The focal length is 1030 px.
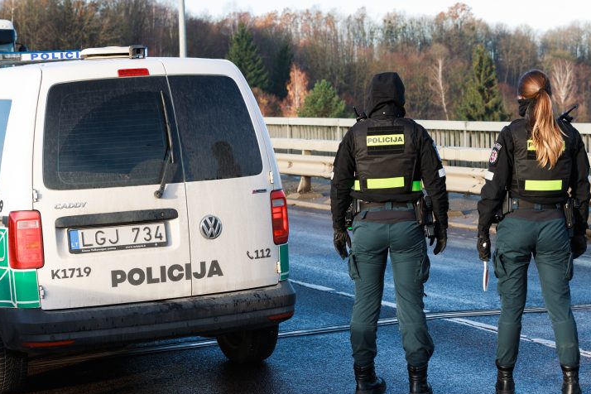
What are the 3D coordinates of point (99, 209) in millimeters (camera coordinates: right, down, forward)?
(-1068, 70, 5608)

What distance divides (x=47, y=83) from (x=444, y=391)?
282 cm

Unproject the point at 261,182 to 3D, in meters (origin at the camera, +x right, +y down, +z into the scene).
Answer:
(-0.20, -0.09, 6.05)

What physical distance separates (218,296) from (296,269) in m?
4.91

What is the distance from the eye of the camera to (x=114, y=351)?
23.6 feet

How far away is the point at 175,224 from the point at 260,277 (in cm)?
62

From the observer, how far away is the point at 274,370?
254 inches

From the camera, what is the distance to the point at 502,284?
5665mm

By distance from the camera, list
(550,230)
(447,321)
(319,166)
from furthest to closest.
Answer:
1. (319,166)
2. (447,321)
3. (550,230)

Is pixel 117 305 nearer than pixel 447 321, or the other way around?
pixel 117 305

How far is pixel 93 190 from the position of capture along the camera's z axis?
561 centimetres

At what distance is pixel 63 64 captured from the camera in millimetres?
5801

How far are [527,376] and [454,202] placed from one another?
10.1 meters

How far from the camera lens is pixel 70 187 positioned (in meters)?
5.57

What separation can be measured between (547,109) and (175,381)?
2.74 m

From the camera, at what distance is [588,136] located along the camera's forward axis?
14.9 metres

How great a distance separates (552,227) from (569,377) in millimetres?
811

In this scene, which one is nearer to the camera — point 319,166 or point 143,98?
point 143,98

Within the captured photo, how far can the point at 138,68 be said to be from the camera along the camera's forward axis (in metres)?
5.87

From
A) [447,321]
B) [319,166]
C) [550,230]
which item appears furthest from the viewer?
[319,166]

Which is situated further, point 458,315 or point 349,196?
point 458,315

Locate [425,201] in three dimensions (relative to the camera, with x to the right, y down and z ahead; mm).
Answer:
(727, 25, 5712)

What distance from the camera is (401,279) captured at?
5.66 meters
